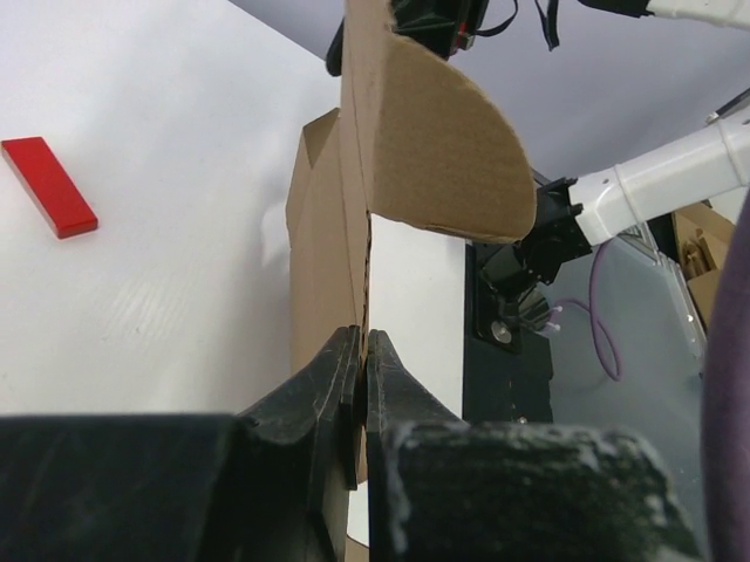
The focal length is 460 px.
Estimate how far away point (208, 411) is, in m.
0.337
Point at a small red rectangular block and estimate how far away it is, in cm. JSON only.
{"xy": [29, 157], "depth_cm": 34.8}
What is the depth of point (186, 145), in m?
0.448
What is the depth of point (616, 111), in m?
0.693
